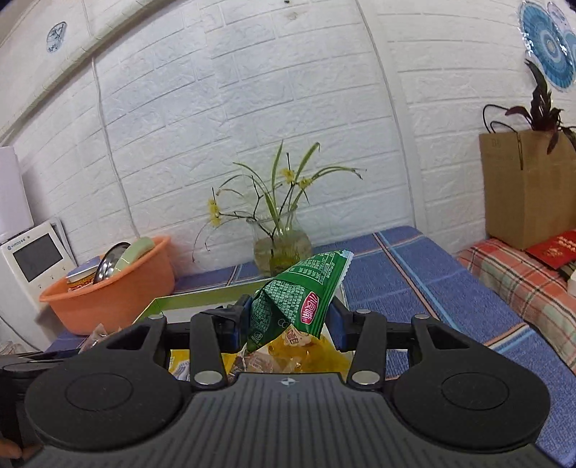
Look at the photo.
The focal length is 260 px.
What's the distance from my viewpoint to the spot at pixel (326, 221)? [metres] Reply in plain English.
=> From the lens, the spot at pixel (326, 221) is about 0.577 m away.
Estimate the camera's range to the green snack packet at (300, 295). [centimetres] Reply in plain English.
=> The estimated depth of the green snack packet at (300, 295) from the camera is 12.5 cm.
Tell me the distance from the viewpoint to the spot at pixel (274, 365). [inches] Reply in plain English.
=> In camera coordinates, the spot at pixel (274, 365) has a depth of 8.9 in.
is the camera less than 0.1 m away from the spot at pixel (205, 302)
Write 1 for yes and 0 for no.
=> 0
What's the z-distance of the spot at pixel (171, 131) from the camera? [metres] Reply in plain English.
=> From the viewpoint of this photo, the spot at pixel (171, 131) is 0.527 m away.
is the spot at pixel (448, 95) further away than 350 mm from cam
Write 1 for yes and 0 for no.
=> 1
